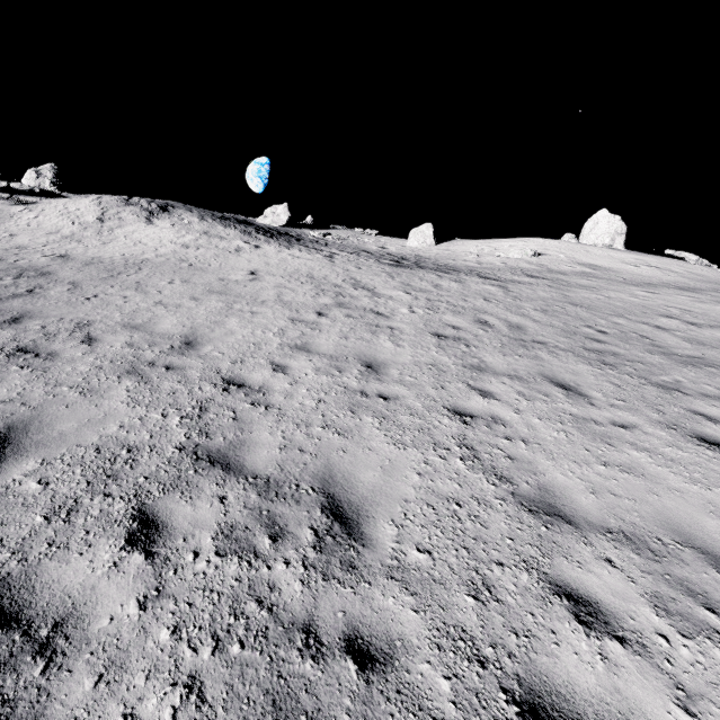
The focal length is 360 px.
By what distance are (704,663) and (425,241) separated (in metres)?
36.8

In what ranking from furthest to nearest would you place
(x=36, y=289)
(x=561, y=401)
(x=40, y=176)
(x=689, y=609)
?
(x=40, y=176)
(x=36, y=289)
(x=561, y=401)
(x=689, y=609)

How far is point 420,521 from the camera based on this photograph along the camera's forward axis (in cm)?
399

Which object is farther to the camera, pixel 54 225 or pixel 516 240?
pixel 516 240

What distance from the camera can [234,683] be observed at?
2.48 meters

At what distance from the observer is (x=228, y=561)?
130 inches

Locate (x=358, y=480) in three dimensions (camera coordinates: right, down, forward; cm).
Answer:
(-1, 150, 451)

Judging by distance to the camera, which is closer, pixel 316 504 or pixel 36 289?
pixel 316 504

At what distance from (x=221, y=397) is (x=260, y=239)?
21949 millimetres

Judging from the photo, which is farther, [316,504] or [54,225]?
[54,225]

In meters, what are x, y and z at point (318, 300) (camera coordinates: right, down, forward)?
(-1.47, -2.12, 12.74)

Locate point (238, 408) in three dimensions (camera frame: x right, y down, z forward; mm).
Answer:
(-1953, 775, 5798)

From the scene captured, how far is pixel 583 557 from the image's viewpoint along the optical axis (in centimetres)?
373

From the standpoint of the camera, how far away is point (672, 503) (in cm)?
458

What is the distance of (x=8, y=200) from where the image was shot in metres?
23.2

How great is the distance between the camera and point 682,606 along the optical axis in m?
3.31

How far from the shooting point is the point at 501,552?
12.1ft

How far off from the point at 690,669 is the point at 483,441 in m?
3.04

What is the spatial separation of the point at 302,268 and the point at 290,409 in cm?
1357

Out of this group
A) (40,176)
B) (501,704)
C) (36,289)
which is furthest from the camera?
(40,176)

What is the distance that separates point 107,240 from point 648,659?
25311 mm

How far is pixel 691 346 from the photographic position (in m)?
10.6

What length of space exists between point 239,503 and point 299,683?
1.84m
